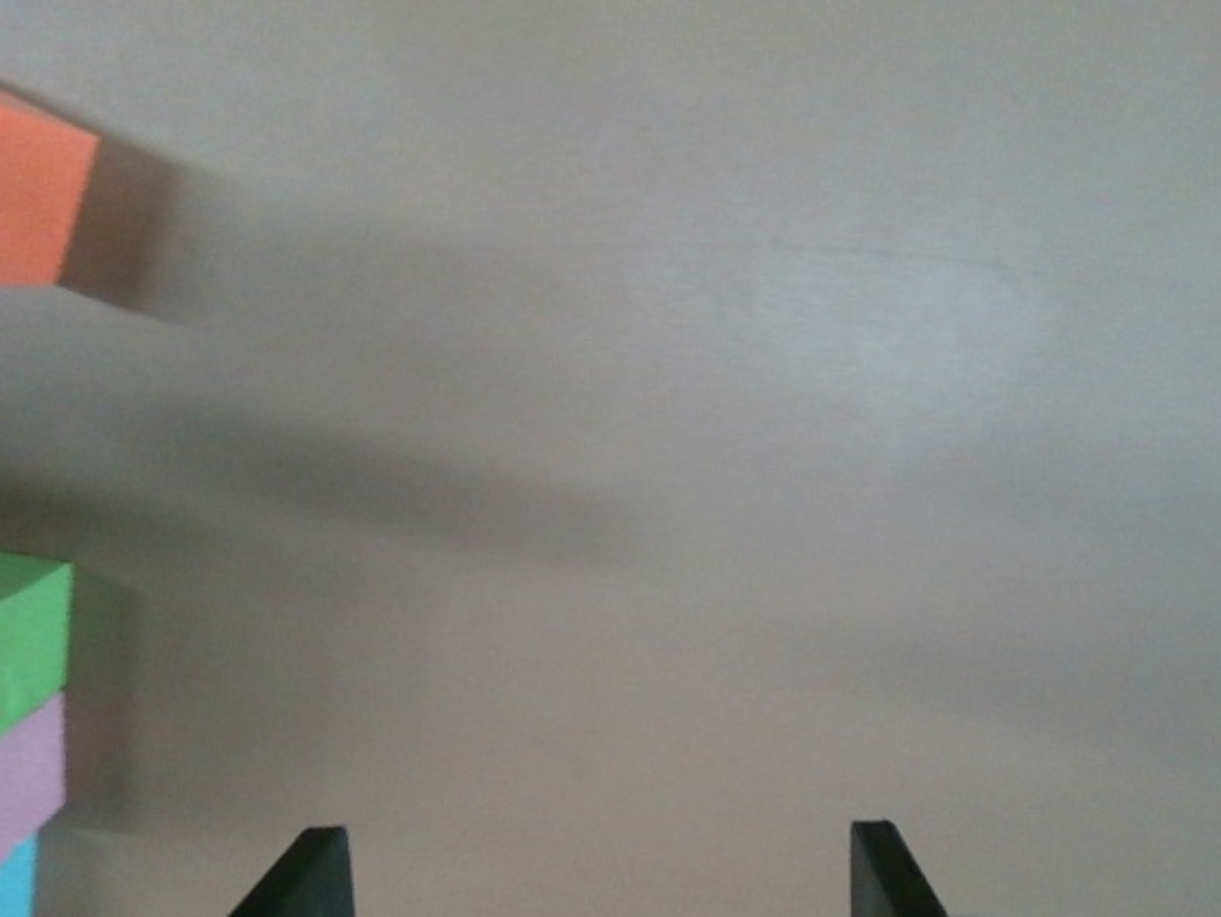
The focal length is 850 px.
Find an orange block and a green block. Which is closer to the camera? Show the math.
Orange block: at (25, 165), depth ~ 28.1 cm
Green block: at (9, 596), depth ~ 32.1 cm
Depths: 28.1 < 32.1
Closer to the camera: orange block
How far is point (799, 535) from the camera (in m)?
0.380
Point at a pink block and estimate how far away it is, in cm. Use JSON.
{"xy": [9, 788], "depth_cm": 34.5}
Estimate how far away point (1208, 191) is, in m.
0.352
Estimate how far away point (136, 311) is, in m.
0.332
